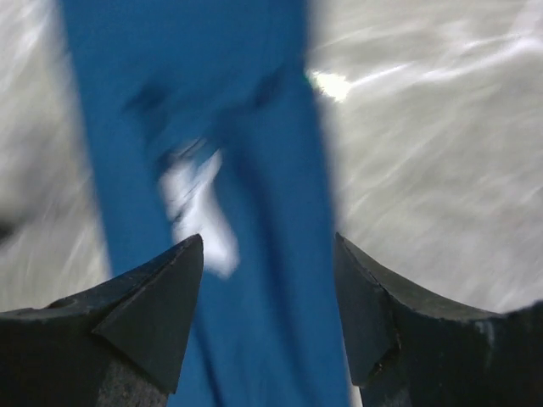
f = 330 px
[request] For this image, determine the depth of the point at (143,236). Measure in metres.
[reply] about 0.302 metres
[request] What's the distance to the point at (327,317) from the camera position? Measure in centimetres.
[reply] about 24.7 centimetres
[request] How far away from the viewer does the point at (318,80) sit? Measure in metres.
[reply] about 0.211 metres
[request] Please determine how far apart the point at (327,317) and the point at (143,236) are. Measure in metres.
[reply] about 0.176 metres
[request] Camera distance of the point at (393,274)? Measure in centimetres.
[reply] about 9.8 centimetres
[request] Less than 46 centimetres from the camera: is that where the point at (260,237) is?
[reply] yes
